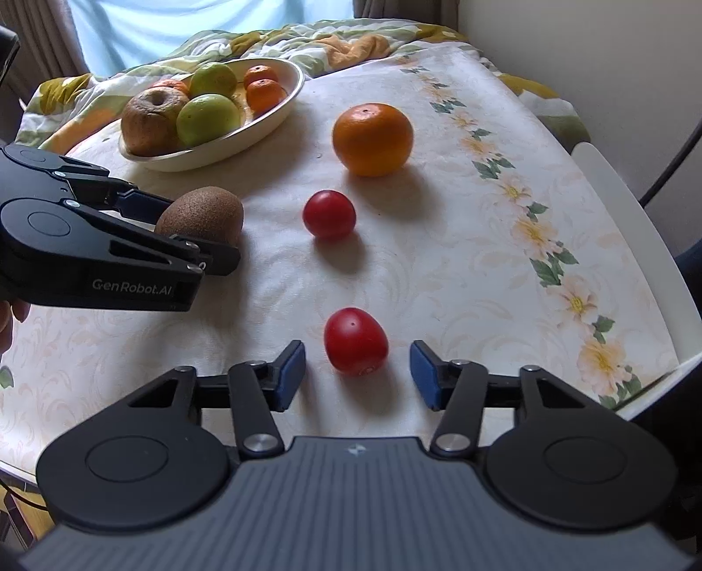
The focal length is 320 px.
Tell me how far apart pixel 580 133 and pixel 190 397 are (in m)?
0.652

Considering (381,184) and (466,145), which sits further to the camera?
(466,145)

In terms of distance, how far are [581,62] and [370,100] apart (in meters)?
0.704

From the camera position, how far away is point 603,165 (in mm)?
191

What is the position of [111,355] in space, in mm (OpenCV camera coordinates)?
(-157, 55, 162)

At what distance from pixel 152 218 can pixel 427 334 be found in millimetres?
179

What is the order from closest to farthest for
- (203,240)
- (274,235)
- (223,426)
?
(223,426), (203,240), (274,235)

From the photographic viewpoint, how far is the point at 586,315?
0.161m

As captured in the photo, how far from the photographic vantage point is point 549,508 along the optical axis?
0.033m

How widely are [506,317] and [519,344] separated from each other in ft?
0.058

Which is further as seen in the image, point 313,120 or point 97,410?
point 313,120

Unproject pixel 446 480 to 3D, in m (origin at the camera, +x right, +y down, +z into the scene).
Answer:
(0.015, 0.034, 0.044)

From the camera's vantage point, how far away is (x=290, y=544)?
0.032 metres

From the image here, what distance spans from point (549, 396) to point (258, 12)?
1.612 meters

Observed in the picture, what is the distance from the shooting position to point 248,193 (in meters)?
0.229

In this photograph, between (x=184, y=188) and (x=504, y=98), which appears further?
(x=504, y=98)

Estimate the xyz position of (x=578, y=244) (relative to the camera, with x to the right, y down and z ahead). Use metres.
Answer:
(0.154, -0.017, 0.188)

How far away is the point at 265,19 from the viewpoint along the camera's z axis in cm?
110.3

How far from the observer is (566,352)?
15.2 centimetres

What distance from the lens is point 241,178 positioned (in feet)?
0.783

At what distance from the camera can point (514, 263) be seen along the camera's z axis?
0.187 metres

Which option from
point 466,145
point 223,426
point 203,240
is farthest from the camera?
point 466,145

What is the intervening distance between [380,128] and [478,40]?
3.877 ft
